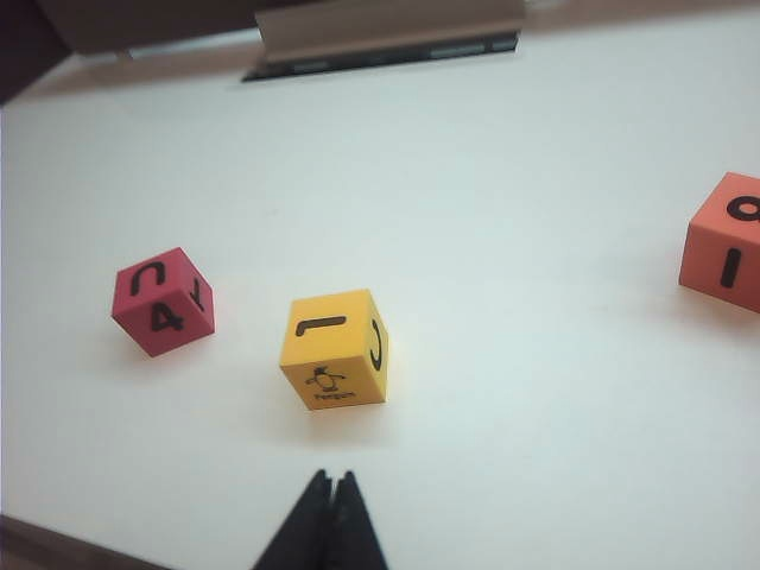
From the camera's view, which of the two is not the leftmost: the yellow block at pixel (335, 349) or the pink-red block at pixel (164, 301)?
A: the pink-red block
B: the yellow block

B

Which way, rightward or leftward in the camera's view, must the pink-red block at pixel (164, 301) be slid to knock into the yellow block at pixel (335, 349)?
A: rightward
B: leftward

A

